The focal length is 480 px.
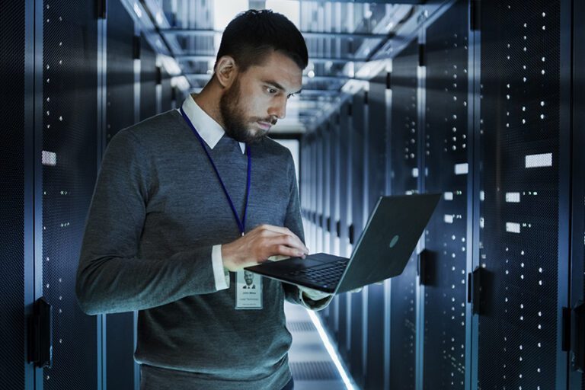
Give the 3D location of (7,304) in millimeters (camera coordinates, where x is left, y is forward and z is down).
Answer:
(801, 1352, 307)

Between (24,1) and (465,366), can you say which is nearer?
(24,1)

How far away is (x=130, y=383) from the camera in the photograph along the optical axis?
288cm

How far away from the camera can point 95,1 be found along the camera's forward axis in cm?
211

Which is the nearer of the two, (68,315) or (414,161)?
(68,315)

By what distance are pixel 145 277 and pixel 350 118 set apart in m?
4.18

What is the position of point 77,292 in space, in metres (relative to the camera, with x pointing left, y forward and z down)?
(0.51, 1.14, 0.23)

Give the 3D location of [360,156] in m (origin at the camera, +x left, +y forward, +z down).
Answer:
(-0.63, 4.47, -0.36)

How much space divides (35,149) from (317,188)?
20.8 ft

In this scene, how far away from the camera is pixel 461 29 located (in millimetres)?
2262

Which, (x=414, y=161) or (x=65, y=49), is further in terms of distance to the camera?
(x=414, y=161)

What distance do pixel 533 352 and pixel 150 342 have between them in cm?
129

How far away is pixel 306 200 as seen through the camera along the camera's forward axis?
30.8 ft

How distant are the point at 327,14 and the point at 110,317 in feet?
8.76

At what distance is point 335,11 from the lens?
3650 millimetres

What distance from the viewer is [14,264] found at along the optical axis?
1394mm

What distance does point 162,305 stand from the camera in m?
1.29

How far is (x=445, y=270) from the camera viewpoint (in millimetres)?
2508

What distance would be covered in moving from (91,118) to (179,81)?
280 centimetres

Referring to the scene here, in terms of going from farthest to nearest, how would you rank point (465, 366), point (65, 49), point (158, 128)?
point (465, 366), point (65, 49), point (158, 128)

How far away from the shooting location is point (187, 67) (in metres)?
4.79

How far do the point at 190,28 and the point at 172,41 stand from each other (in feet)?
1.56

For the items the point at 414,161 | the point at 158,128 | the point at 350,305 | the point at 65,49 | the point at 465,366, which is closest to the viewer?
the point at 158,128
